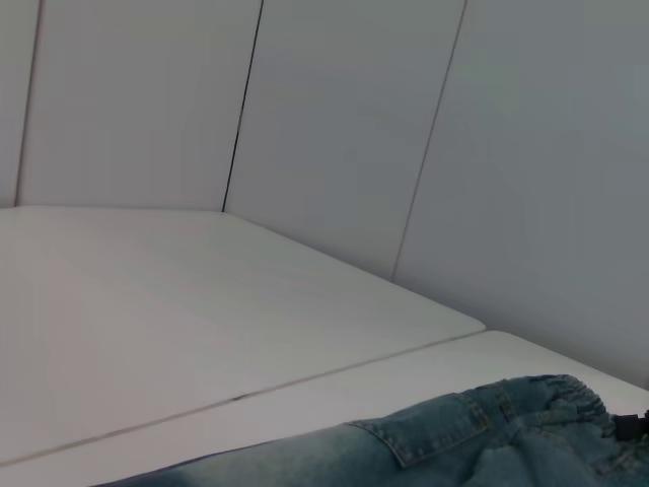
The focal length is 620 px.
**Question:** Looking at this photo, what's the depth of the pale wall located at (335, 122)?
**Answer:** 104.5 centimeters

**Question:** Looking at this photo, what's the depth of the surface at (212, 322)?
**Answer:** 63.8 centimeters

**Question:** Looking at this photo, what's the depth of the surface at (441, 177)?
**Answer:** 94.4 centimeters

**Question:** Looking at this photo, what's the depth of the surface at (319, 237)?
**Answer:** 107.8 centimeters

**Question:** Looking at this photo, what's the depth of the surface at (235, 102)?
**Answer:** 113.7 centimeters

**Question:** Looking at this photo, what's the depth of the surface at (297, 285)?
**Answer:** 82.9 centimeters

